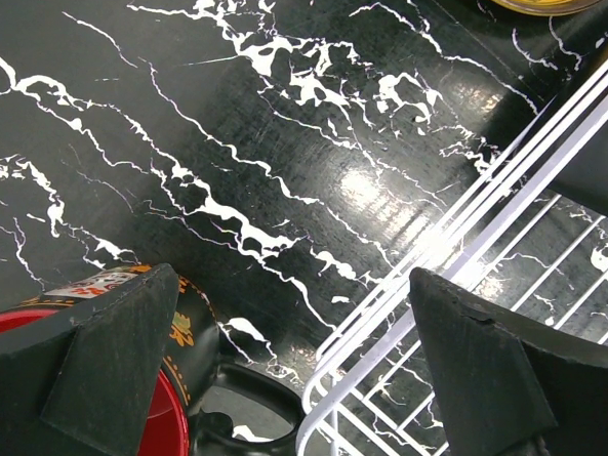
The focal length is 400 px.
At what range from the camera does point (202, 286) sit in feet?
0.842

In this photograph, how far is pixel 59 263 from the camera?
0.814 ft

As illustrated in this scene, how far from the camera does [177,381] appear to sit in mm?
155

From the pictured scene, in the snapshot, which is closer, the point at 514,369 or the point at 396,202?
the point at 514,369

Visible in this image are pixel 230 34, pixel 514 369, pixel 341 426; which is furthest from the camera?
pixel 341 426

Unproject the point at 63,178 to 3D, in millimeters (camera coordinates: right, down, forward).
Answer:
(-150, -31, 245)

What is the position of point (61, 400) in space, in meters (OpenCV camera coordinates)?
(-0.046, 0.033, 0.074)

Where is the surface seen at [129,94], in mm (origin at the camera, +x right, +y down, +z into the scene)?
(-108, -83, 246)

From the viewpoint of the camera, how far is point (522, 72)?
267 millimetres

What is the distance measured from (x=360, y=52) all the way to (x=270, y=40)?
0.058m

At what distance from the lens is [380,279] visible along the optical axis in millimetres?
267

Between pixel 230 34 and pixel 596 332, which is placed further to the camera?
pixel 596 332

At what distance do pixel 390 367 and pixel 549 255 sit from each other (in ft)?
0.442

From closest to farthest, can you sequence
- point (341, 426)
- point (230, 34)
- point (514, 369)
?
point (514, 369), point (230, 34), point (341, 426)

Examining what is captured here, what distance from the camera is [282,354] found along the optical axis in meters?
0.264

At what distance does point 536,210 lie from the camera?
0.273 metres

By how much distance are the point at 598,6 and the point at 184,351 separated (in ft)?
1.105

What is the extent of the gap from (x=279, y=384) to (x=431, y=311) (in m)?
0.128

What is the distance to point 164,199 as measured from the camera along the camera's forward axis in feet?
0.825

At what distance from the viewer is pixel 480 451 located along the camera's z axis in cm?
9.6

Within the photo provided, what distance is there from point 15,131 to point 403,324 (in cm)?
25.1

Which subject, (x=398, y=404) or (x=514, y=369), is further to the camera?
(x=398, y=404)

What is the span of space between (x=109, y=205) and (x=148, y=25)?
11.5cm
